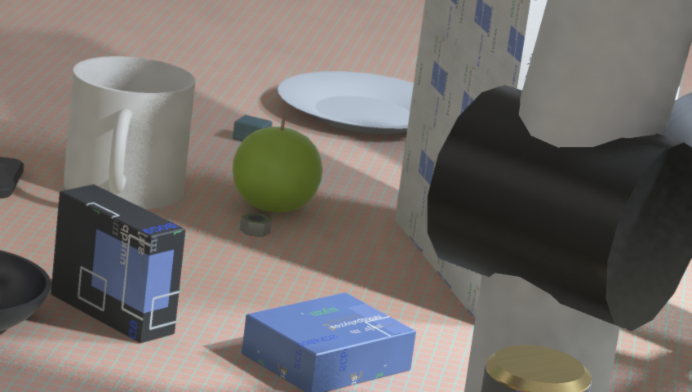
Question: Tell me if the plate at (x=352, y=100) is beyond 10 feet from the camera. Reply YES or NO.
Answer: NO

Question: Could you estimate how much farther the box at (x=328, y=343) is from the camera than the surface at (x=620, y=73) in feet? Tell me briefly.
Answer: 0.7 feet more distance.

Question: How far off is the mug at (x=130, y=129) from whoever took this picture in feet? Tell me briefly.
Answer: That's 5.4 feet.

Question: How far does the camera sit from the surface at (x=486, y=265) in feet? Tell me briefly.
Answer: The surface at (x=486, y=265) sits about 4.1 feet away.

